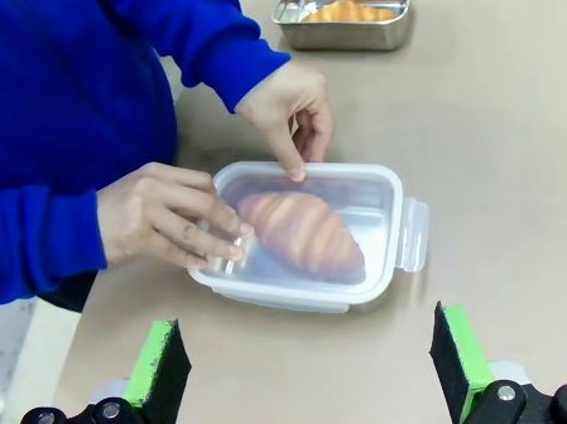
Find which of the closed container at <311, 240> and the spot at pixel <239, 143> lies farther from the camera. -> the spot at pixel <239, 143>
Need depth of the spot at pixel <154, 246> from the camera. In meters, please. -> 0.384 meters
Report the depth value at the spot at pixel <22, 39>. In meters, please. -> 0.351 meters
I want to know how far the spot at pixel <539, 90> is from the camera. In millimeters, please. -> 473 millimeters
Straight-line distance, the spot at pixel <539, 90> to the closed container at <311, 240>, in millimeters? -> 340 millimeters
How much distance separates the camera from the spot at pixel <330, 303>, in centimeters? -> 37.3 centimeters
